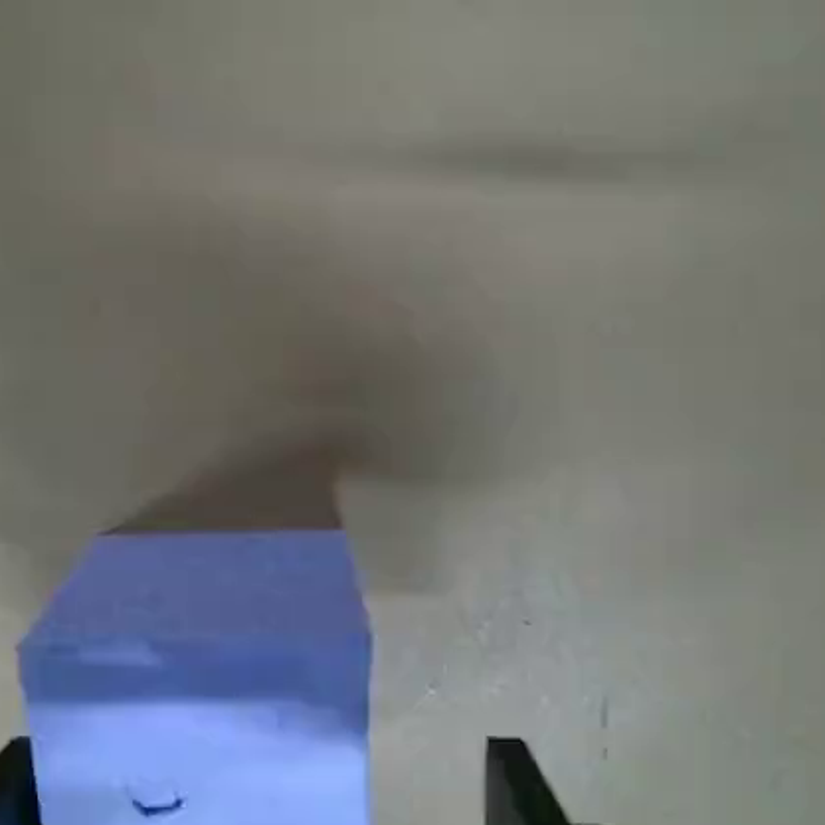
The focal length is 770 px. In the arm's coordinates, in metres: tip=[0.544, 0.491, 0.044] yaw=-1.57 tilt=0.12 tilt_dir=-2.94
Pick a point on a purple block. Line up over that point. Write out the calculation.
Purple block: at (206, 733)
Spot straight below the gripper: (275, 746)
Gap right in the picture ≈ -0.010 m
Gap up in the picture ≈ 0.020 m
Picture right, in the arm's axes = (cos(yaw), sin(yaw)) = (cos(-1.57), sin(-1.57)) = (0.001, -1.000)
Picture up, in the arm's axes = (-sin(yaw), cos(yaw)) = (1.000, 0.001)
Move = gap right · picture right + gap up · picture up = -0.010 · (0.001, -1.000) + 0.020 · (1.000, 0.001) = (0.020, 0.010) m
Target = tip + move = (0.544, 0.491) + (0.020, 0.010) = (0.564, 0.501) m
Distance to move = √(0.020² + 0.010²) = 0.022 m
Lined up to begin with (within 0.02 m)? 0.022 ≥ 0.02, so no
